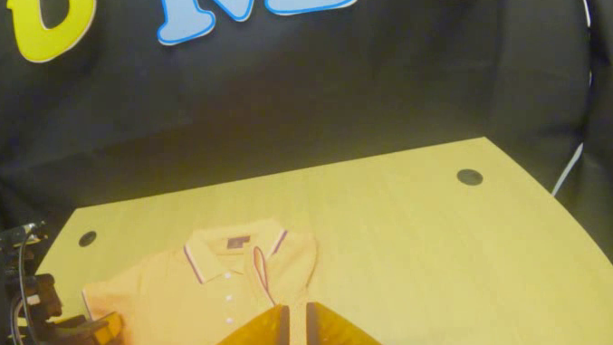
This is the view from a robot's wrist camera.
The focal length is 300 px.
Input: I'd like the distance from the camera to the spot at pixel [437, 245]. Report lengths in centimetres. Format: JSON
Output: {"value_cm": 40.3}
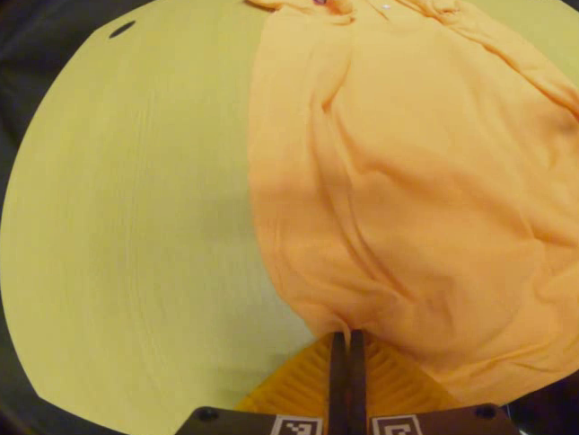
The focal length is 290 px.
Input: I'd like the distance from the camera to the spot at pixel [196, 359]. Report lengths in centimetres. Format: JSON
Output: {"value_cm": 14.9}
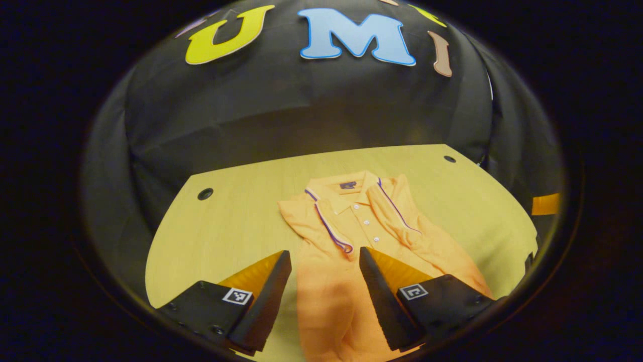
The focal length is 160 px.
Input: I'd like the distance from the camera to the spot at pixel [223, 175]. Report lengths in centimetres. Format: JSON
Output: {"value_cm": 49.9}
